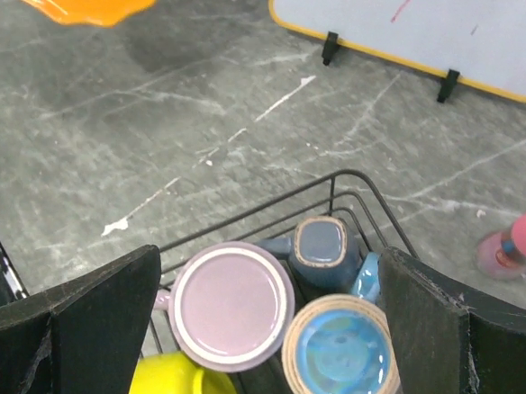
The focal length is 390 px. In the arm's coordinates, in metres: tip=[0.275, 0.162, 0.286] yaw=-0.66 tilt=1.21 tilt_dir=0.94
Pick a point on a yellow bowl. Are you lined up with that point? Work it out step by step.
Yellow bowl: pixel (182, 393)
Where the gripper would land if it went straight down: (293, 303)
Error right in the picture ≈ -0.082 m
Error up in the picture ≈ -0.066 m
Picture right, in the arm's axes = (cos(yaw), sin(yaw)) = (cos(-0.66), sin(-0.66)) = (0.790, -0.613)
Picture up, in the arm's axes = (-sin(yaw), cos(yaw)) = (0.613, 0.790)
Move = error right × picture right + error up × picture up = -0.082 × (0.790, -0.613) + (-0.066) × (0.613, 0.790) = (-0.105, -0.002) m
Target = tip + move = (0.275, 0.162) + (-0.105, -0.002) = (0.170, 0.160) m
Length of the move = √((-0.105)² + (-0.002)²) = 0.105 m
Lined up (within 0.02 m)? 0.105 ≥ 0.02, so no
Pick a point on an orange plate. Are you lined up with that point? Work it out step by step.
Orange plate: pixel (92, 13)
Where the gripper would land if it went straight down: (293, 303)
Error right in the picture ≈ -0.215 m
Error up in the picture ≈ 0.305 m
Picture right, in the arm's axes = (cos(yaw), sin(yaw)) = (cos(-0.66), sin(-0.66)) = (0.790, -0.613)
Picture up, in the arm's axes = (-sin(yaw), cos(yaw)) = (0.613, 0.790)
Move = error right × picture right + error up × picture up = -0.215 × (0.790, -0.613) + 0.305 × (0.613, 0.790) = (0.017, 0.373) m
Target = tip + move = (0.275, 0.162) + (0.017, 0.373) = (0.292, 0.535) m
Length of the move = √(0.017² + 0.373²) = 0.373 m
Lined up (within 0.02 m)? 0.373 ≥ 0.02, so no
